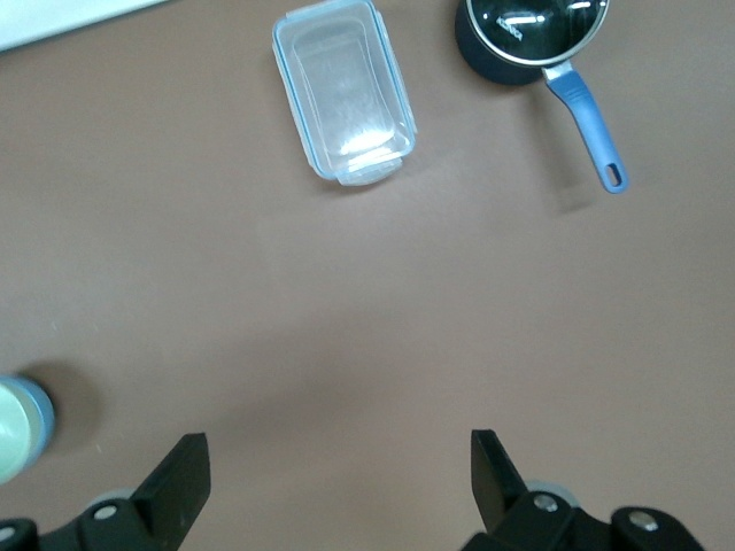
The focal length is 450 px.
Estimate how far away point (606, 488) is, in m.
0.657
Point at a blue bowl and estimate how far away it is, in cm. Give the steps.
Location: (44, 409)
Opposite edges: (27, 379), (27, 467)
Span in pixels = 467 − 379 = 88 px
Physical span ≈ 11.3 cm
Depth = focal length × physical span / span in pixels = 450 × 11.3 / 88 = 57.8 cm
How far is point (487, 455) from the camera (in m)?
0.127
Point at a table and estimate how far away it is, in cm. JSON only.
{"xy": [340, 478], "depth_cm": 64.9}
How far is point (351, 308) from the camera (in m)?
0.628
